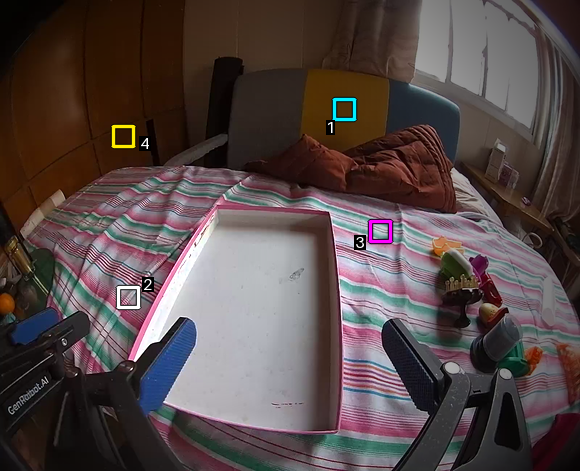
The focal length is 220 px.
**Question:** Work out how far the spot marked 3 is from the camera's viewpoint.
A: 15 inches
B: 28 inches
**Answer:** A

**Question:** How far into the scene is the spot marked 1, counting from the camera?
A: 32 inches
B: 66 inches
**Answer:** A

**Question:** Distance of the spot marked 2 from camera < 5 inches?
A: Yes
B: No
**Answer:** B

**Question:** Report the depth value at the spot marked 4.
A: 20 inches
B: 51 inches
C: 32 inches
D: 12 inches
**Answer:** C

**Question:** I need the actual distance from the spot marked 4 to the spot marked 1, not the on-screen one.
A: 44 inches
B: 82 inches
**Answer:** A

